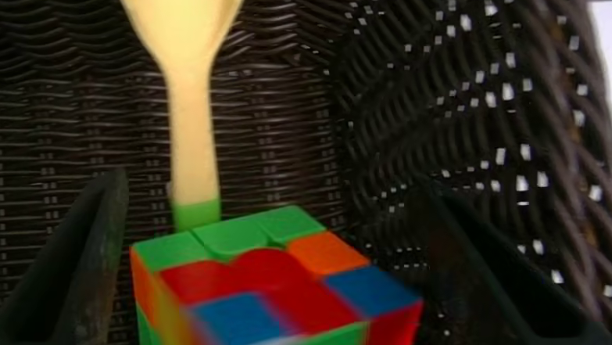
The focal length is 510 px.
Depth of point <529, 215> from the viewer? 0.13 m
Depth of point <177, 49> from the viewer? 0.12 m
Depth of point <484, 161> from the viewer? 0.14 m
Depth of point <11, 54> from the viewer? 0.18 m
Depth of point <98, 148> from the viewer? 0.20 m
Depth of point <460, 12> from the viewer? 0.15 m
